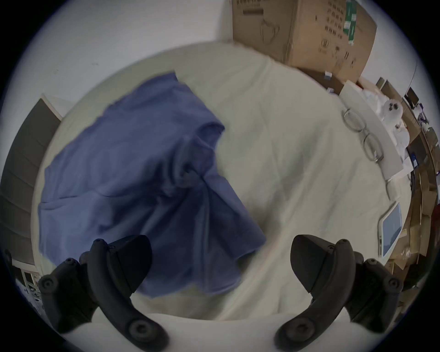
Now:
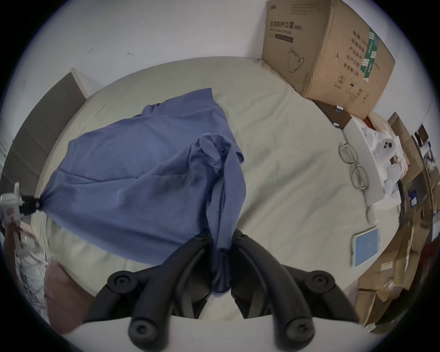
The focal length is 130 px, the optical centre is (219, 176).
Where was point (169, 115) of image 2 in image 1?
[123, 113]
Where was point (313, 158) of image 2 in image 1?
[318, 130]
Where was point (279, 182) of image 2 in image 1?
[282, 171]
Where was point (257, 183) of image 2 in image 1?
[248, 179]
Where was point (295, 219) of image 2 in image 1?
[313, 222]
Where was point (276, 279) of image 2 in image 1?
on the gripper
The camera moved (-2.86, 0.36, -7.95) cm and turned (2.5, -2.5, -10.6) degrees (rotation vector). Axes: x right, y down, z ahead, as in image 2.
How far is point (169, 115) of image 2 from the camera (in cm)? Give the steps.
Same point in image 1: (123, 113)
Lens distortion: too large to triangulate
Depth: about 27.6 cm
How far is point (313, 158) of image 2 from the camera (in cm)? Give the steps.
Same point in image 1: (318, 130)
Lens distortion: too large to triangulate
Depth: about 24.2 cm
